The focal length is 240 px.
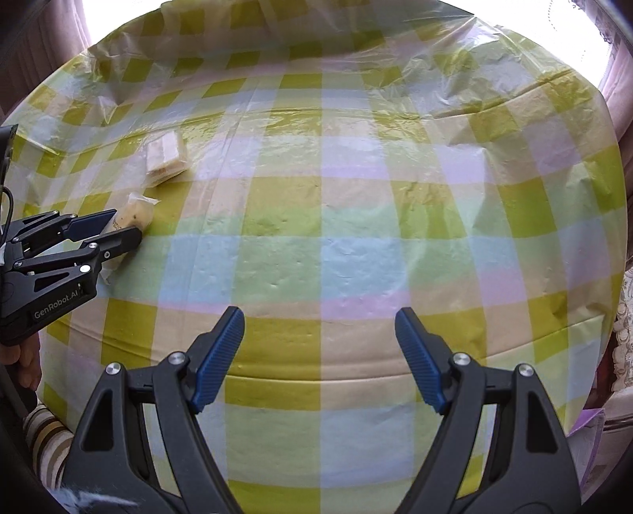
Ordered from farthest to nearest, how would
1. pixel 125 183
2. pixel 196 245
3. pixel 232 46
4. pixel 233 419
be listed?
pixel 232 46 > pixel 125 183 > pixel 196 245 > pixel 233 419

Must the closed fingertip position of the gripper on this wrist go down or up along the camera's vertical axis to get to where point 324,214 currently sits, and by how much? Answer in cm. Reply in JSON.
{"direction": "up", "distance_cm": 5.9}

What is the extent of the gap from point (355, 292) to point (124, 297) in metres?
0.171

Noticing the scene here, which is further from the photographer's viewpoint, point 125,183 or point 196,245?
point 125,183

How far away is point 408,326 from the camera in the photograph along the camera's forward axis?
95 millimetres

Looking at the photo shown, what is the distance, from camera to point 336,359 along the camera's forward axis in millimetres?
128

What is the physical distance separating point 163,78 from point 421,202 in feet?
1.582

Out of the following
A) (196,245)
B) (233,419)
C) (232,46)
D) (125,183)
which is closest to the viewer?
(233,419)

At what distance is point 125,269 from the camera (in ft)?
0.484

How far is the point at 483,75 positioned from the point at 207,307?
37.5 cm

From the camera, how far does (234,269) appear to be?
15.2cm

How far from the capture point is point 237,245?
0.523 ft

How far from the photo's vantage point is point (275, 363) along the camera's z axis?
12.6 cm

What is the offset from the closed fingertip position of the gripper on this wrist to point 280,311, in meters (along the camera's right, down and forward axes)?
(-0.025, 0.002, 0.011)

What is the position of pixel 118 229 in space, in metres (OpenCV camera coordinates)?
(-0.158, -0.013, 0.141)

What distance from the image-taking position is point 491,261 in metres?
0.155

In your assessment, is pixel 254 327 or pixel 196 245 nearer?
pixel 254 327

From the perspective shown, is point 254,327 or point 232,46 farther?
point 232,46

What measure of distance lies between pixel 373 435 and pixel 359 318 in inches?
2.94

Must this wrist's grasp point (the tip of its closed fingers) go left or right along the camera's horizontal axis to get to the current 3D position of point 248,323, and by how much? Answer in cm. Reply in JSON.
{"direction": "left", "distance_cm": 4.4}

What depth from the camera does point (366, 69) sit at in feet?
0.917

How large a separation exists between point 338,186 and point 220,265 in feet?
0.344

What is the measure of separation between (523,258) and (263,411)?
22.7 cm

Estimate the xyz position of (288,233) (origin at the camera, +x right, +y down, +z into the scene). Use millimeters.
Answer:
(-22, -9, 165)

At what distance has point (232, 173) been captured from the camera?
7.48 inches

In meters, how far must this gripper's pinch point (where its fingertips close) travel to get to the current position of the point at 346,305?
0.020

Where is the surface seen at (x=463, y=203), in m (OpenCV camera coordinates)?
(0.121, -0.036, 0.179)
